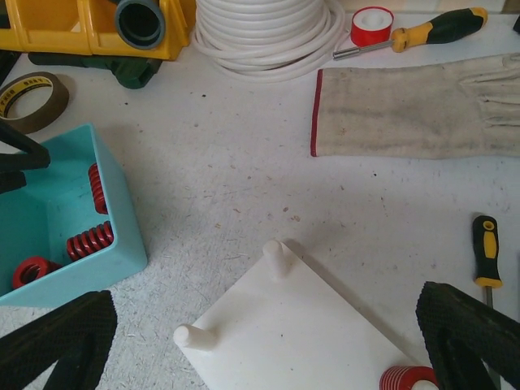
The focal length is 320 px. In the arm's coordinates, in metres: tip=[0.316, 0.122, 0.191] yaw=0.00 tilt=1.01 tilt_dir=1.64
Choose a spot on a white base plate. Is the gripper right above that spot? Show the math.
White base plate: pixel (289, 335)
Going straight down, the gripper lands at: (286, 349)
Gap right in the image: about 0.003 m
Gap up in the image: about 0.010 m
Image right, in the arm's axes = (cos(yaw), sin(yaw)) = (cos(0.00), sin(0.00)) = (1.000, 0.000)
Image up, in the arm's axes = (-sin(yaw), cos(yaw)) = (0.000, 1.000)
Move = gap right * image right + gap up * image up = 0.003 * (1.000, 0.000) + 0.010 * (0.000, 1.000) = (0.003, 0.010) m
Goal = tip + move = (0.316, 0.122) + (0.003, 0.010) = (0.319, 0.132) m
Length of the move = sqrt(0.003^2 + 0.010^2) = 0.010 m
Lined up (within 0.02 m)? 0.010 < 0.02, so yes
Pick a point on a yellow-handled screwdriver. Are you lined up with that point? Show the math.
Yellow-handled screwdriver: pixel (456, 24)
Going straight down, the gripper lands at: (286, 349)
Gap right in the image: about 0.214 m
Gap up in the image: about 0.342 m
Image right, in the arm's axes = (cos(yaw), sin(yaw)) = (cos(0.00), sin(0.00)) = (1.000, 0.000)
Image up, in the arm's axes = (-sin(yaw), cos(yaw)) = (0.000, 1.000)
Move = gap right * image right + gap up * image up = 0.214 * (1.000, 0.000) + 0.342 * (0.000, 1.000) = (0.214, 0.342) m
Goal = tip + move = (0.316, 0.122) + (0.214, 0.342) = (0.530, 0.464) m
Length of the move = sqrt(0.214^2 + 0.342^2) = 0.403 m
Lined up (within 0.02 m)? 0.403 >= 0.02, so no
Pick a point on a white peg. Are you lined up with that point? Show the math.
White peg: pixel (188, 336)
Going straight down, the gripper lands at: (286, 349)
Gap right in the image: about -0.059 m
Gap up in the image: about 0.003 m
Image right, in the arm's axes = (cos(yaw), sin(yaw)) = (cos(0.00), sin(0.00)) = (1.000, 0.000)
Image up, in the arm's axes = (-sin(yaw), cos(yaw)) = (0.000, 1.000)
Move = gap right * image right + gap up * image up = -0.059 * (1.000, 0.000) + 0.003 * (0.000, 1.000) = (-0.059, 0.003) m
Goal = tip + move = (0.316, 0.122) + (-0.059, 0.003) = (0.257, 0.125) m
Length of the move = sqrt((-0.059)^2 + 0.003^2) = 0.059 m
Lined up (within 0.02 m)? 0.059 >= 0.02, so no
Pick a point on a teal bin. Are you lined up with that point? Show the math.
Teal bin: pixel (51, 210)
Going straight down, the gripper lands at: (286, 349)
Gap right in the image: about -0.255 m
Gap up in the image: about 0.138 m
Image right, in the arm's axes = (cos(yaw), sin(yaw)) = (cos(0.00), sin(0.00)) = (1.000, 0.000)
Image up, in the arm's axes = (-sin(yaw), cos(yaw)) = (0.000, 1.000)
Move = gap right * image right + gap up * image up = -0.255 * (1.000, 0.000) + 0.138 * (0.000, 1.000) = (-0.255, 0.138) m
Goal = tip + move = (0.316, 0.122) + (-0.255, 0.138) = (0.061, 0.260) m
Length of the move = sqrt((-0.255)^2 + 0.138^2) = 0.290 m
Lined up (within 0.02 m)? 0.290 >= 0.02, so no
